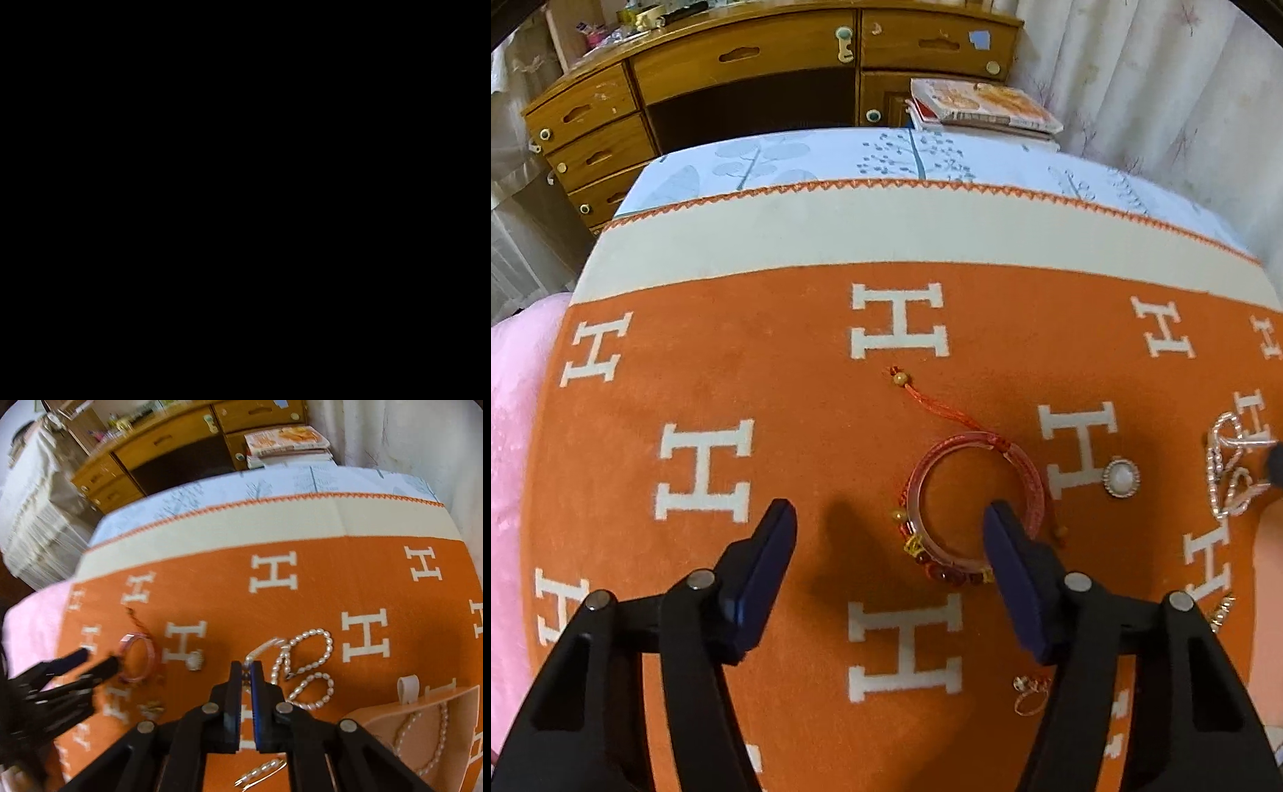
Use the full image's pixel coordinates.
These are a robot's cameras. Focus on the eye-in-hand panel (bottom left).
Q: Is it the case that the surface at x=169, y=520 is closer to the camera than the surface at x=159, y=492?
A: yes
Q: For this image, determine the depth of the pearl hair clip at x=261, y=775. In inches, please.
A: 5.1 in
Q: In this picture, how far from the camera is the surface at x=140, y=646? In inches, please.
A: 8.5 in
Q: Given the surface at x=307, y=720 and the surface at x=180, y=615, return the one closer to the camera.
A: the surface at x=307, y=720
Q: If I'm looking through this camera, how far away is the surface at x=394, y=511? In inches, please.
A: 7.8 in
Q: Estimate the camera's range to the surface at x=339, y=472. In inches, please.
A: 9.8 in
